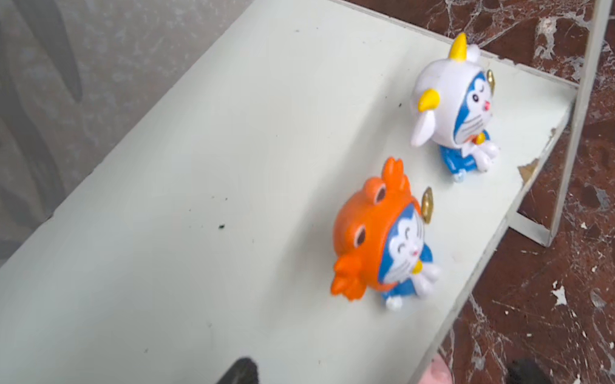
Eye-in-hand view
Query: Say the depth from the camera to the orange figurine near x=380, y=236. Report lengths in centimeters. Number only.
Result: 11.4
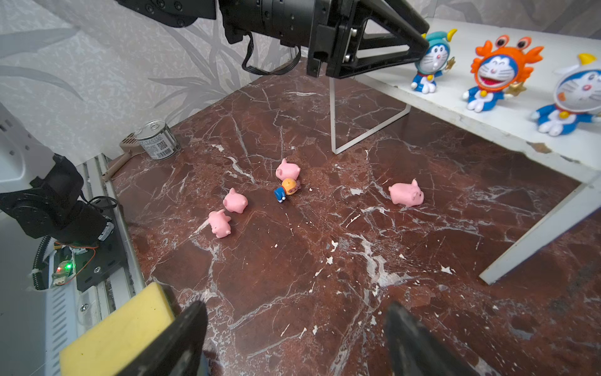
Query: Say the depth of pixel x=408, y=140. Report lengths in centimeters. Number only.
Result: 41.6
